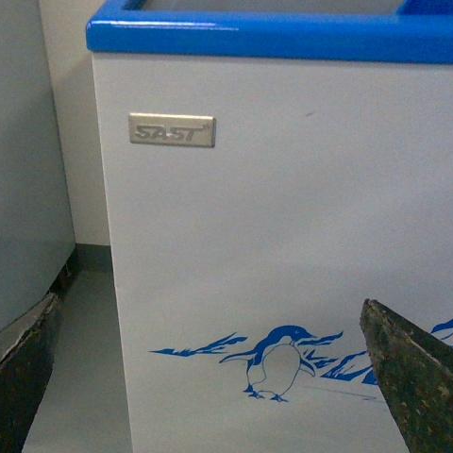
To reach the fridge seen at [289, 142], the hand has to go right.
In the pointing direction, the distance still to close between the jaws and the fridge seen at [289, 142] is 21.7 cm.
